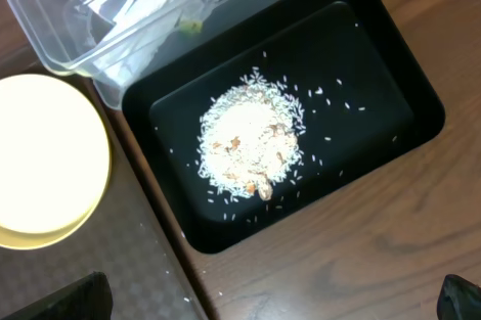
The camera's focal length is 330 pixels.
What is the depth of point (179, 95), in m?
0.36
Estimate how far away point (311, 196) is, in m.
0.34
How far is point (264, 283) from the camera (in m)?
0.35
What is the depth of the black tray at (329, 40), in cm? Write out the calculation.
Actual size ≈ 27.8 cm
Edges: (156, 176), (404, 44)
Size in the image = √((404 - 156)² + (176 - 44)²) = 281 px
Distance from the camera = focal length × actual size / size in the image = 330 × 27.8 / 281 = 32.6 cm
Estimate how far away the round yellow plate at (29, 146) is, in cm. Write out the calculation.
Actual size ≈ 18.7 cm
Edges: (28, 75), (28, 248)
Size in the image = 248 - 75 = 173 px
Distance from the camera = focal length × actual size / size in the image = 330 × 18.7 / 173 = 35.7 cm
